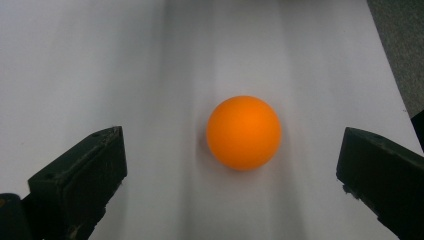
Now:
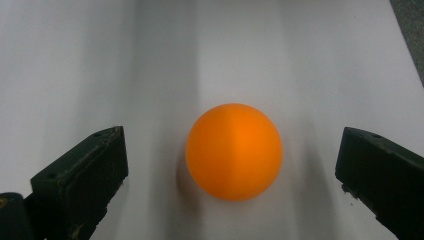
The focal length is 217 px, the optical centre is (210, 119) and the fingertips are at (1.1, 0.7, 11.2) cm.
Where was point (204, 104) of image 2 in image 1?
[219, 97]
